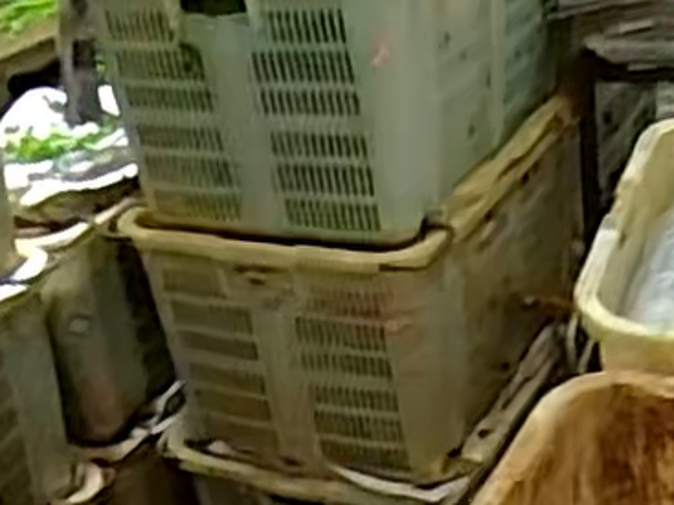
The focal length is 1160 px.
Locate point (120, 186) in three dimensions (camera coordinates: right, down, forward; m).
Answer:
(-0.294, -0.092, 1.612)

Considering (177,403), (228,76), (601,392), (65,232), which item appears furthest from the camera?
(177,403)

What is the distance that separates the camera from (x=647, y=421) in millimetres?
1059

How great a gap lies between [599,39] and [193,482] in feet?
2.788

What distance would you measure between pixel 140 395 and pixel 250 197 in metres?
0.423

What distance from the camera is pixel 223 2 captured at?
4.238 feet

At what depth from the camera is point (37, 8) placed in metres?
2.282

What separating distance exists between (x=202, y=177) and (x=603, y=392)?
615 millimetres

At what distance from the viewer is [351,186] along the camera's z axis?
1.367 metres

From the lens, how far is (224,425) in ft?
5.310

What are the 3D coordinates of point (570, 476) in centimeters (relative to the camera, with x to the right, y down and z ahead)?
(21.8, 20.9, 107.6)

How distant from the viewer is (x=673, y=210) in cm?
137.5

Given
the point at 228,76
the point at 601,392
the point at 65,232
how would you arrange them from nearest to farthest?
the point at 601,392, the point at 228,76, the point at 65,232

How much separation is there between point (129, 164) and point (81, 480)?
0.433 metres

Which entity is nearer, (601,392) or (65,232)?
(601,392)

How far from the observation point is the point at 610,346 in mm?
1177

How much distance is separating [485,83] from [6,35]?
112.7 cm

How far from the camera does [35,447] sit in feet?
5.123

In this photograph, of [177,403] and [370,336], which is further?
[177,403]

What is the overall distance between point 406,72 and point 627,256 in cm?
33.1

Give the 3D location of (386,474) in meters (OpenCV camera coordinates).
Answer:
(0.066, 0.289, 1.528)

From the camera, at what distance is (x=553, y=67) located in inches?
66.38
